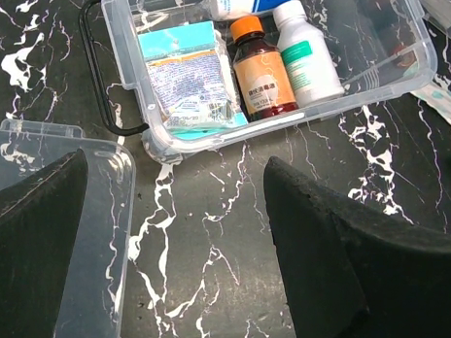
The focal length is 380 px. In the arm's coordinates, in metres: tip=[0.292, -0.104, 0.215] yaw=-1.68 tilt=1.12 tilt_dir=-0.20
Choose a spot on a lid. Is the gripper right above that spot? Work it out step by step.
Lid: pixel (292, 9)
Where the gripper would land: (139, 190)
Offset right in the picture ≈ 0.137 m
Offset up in the picture ≈ 0.169 m
Picture right, in the arm's axes = (cos(yaw), sin(yaw)) = (cos(-1.68), sin(-1.68)) = (-0.109, -0.994)
Picture up, in the arm's axes = (-sin(yaw), cos(yaw)) = (0.994, -0.109)
Move = offset right * picture right + offset up * picture up = 0.137 * (-0.109, -0.994) + 0.169 * (0.994, -0.109) = (0.153, -0.155) m
Goal = tip + move = (0.292, -0.104) + (0.153, -0.155) = (0.445, -0.259) m
Length of the move = sqrt(0.153^2 + (-0.155)^2) = 0.218 m
Lined up (within 0.02 m)? 0.218 >= 0.02, so no
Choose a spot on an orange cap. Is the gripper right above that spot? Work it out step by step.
Orange cap: pixel (246, 25)
Where the gripper would land: (139, 190)
Offset right in the picture ≈ 0.091 m
Offset up in the picture ≈ 0.149 m
Picture right, in the arm's axes = (cos(yaw), sin(yaw)) = (cos(-1.68), sin(-1.68)) = (-0.109, -0.994)
Picture up, in the arm's axes = (-sin(yaw), cos(yaw)) = (0.994, -0.109)
Move = offset right * picture right + offset up * picture up = 0.091 * (-0.109, -0.994) + 0.149 * (0.994, -0.109) = (0.138, -0.107) m
Goal = tip + move = (0.292, -0.104) + (0.138, -0.107) = (0.430, -0.211) m
Length of the move = sqrt(0.138^2 + (-0.107)^2) = 0.175 m
Lined up (within 0.02 m)? 0.175 >= 0.02, so no
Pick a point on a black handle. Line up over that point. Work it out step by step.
Black handle: pixel (84, 25)
Where the gripper would land: (139, 190)
Offset right in the picture ≈ -0.051 m
Offset up in the picture ≈ 0.124 m
Picture right, in the arm's axes = (cos(yaw), sin(yaw)) = (cos(-1.68), sin(-1.68)) = (-0.109, -0.994)
Picture up, in the arm's axes = (-sin(yaw), cos(yaw)) = (0.994, -0.109)
Move = offset right * picture right + offset up * picture up = -0.051 * (-0.109, -0.994) + 0.124 * (0.994, -0.109) = (0.129, 0.037) m
Goal = tip + move = (0.292, -0.104) + (0.129, 0.037) = (0.421, -0.067) m
Length of the move = sqrt(0.129^2 + 0.037^2) = 0.134 m
Lined up before moving (within 0.02 m)? 0.134 >= 0.02, so no
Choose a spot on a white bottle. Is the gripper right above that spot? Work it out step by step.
White bottle: pixel (306, 57)
Where the gripper would land: (139, 190)
Offset right in the picture ≈ 0.144 m
Offset up in the picture ≈ 0.116 m
Picture right, in the arm's axes = (cos(yaw), sin(yaw)) = (cos(-1.68), sin(-1.68)) = (-0.109, -0.994)
Picture up, in the arm's axes = (-sin(yaw), cos(yaw)) = (0.994, -0.109)
Move = offset right * picture right + offset up * picture up = 0.144 * (-0.109, -0.994) + 0.116 * (0.994, -0.109) = (0.100, -0.156) m
Goal = tip + move = (0.292, -0.104) + (0.100, -0.156) = (0.392, -0.260) m
Length of the move = sqrt(0.100^2 + (-0.156)^2) = 0.185 m
Lined up (within 0.02 m)? 0.185 >= 0.02, so no
